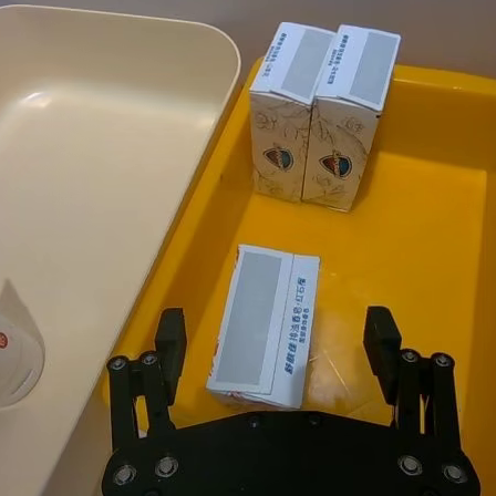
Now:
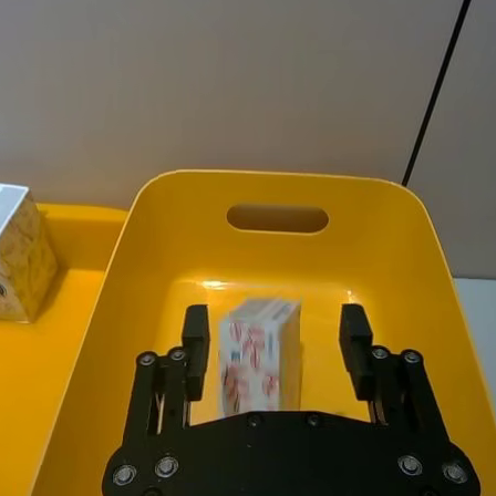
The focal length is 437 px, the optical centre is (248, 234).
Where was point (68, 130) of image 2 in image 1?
out of view
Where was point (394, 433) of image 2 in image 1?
on the gripper
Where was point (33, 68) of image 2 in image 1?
out of view
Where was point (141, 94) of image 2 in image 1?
out of view
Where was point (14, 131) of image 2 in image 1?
out of view
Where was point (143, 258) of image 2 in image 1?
out of view
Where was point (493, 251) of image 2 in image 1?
out of view
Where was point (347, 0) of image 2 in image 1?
out of view
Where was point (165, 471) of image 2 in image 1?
on the gripper
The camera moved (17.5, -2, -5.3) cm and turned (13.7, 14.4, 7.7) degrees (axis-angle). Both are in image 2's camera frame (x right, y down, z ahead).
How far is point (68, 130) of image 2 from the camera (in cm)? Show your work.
Match in image 1: out of view, so can't triangulate
Estimated depth ≈ 31.9 cm
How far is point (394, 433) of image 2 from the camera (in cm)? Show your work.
Match in image 1: it moves with the camera, so can't triangulate
Estimated depth ≈ 11.6 cm
